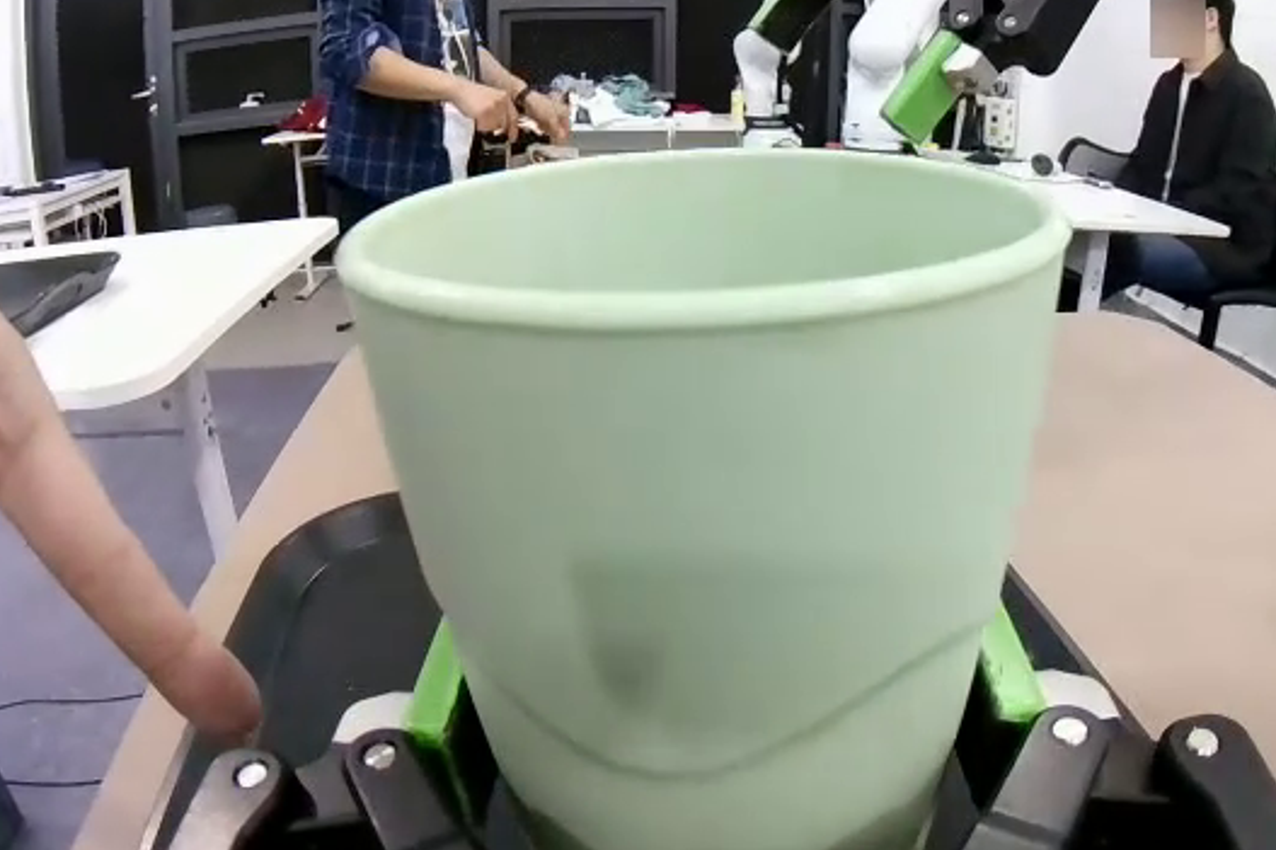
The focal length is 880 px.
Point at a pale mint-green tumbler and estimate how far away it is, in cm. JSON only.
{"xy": [710, 400], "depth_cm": 6.7}
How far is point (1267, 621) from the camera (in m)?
0.28
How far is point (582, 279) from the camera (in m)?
0.14
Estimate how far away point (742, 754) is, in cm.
8.6
